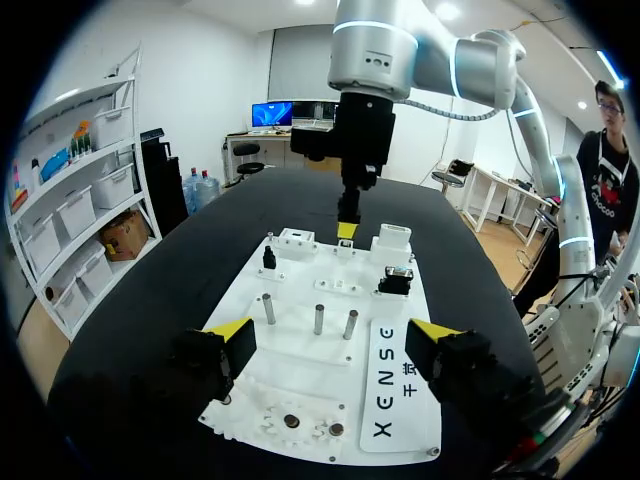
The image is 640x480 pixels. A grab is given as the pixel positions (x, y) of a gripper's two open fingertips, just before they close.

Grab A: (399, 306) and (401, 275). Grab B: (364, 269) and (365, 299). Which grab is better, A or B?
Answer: A

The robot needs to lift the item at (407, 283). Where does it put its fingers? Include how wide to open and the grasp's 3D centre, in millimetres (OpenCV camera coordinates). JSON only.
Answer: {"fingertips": [[373, 271], [415, 307]], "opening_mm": 76, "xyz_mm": [79, 55, 250]}

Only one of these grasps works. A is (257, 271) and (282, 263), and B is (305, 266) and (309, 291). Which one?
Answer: A

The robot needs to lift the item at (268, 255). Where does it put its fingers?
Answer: [[249, 266], [293, 268]]

